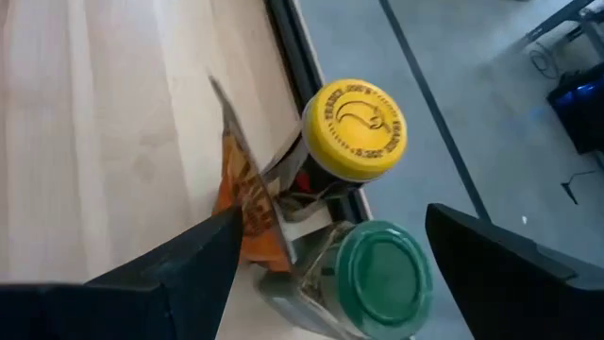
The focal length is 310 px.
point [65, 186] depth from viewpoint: 18.4 centimeters
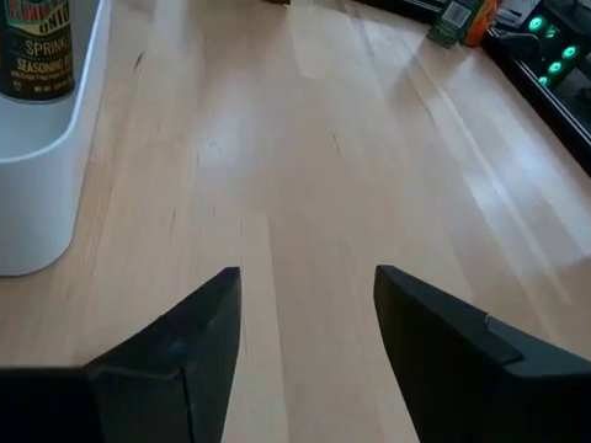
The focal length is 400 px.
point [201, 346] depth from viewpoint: 6.6 centimeters
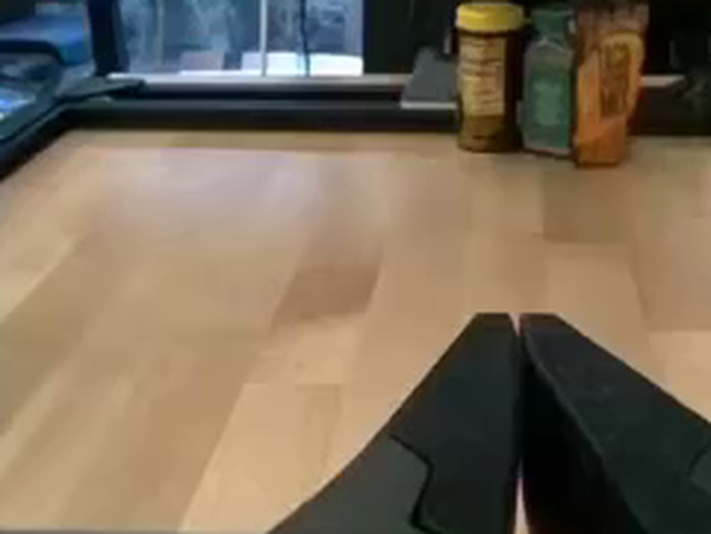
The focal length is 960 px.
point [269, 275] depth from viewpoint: 54.2 centimeters
